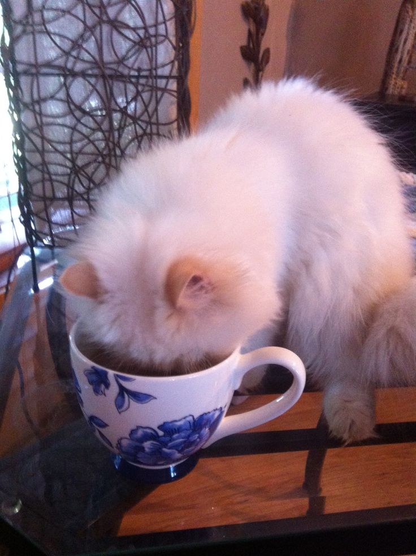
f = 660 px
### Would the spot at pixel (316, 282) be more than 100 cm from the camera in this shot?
no

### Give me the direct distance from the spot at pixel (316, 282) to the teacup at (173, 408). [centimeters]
21.2 cm

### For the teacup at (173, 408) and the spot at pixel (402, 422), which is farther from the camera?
the spot at pixel (402, 422)

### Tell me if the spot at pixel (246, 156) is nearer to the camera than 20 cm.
no

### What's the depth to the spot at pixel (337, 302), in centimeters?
56.9 cm

